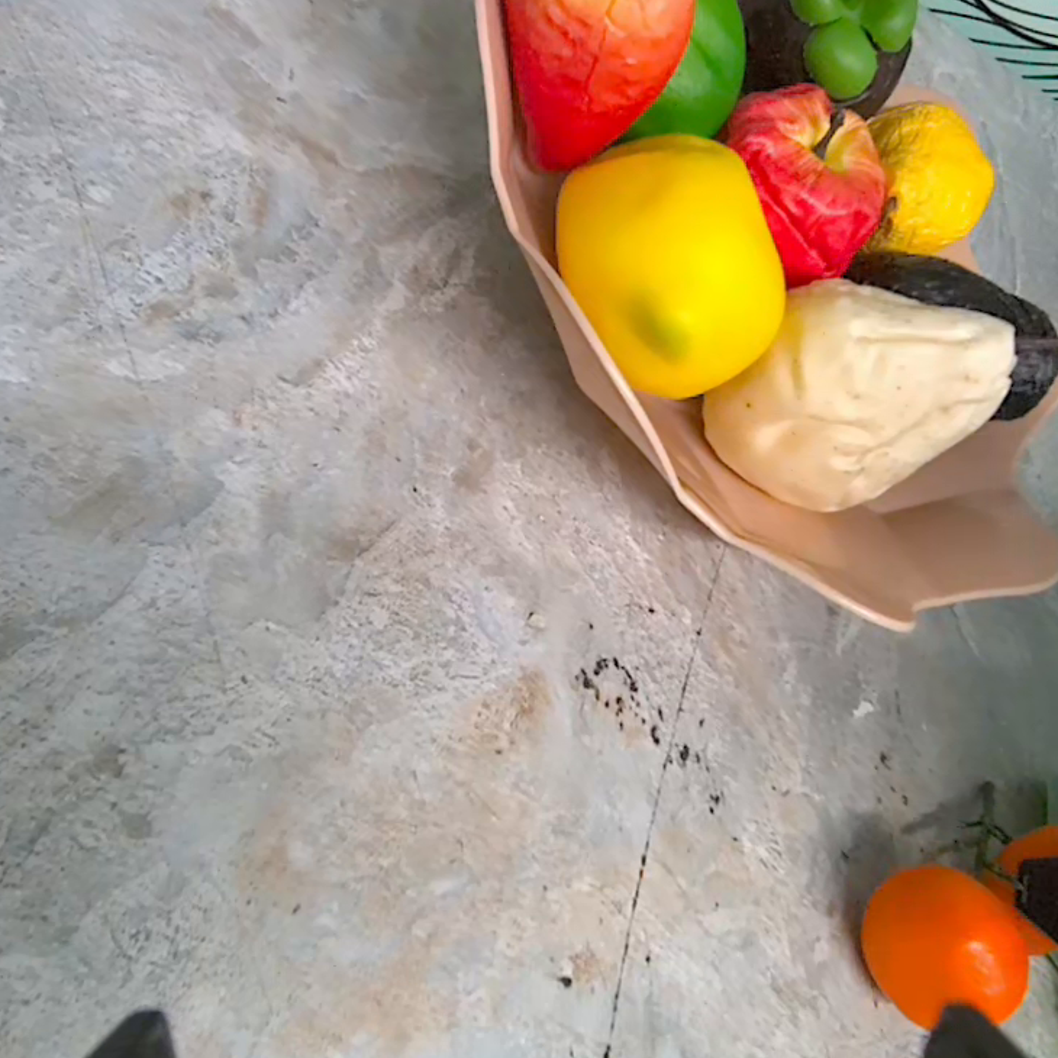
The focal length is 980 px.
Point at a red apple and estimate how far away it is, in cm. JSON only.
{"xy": [807, 152], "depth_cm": 30.4}
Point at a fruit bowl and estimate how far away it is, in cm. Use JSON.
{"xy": [952, 539], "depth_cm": 31.7}
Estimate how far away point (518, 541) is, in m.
0.28
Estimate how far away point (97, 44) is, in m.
0.26
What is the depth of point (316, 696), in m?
0.23
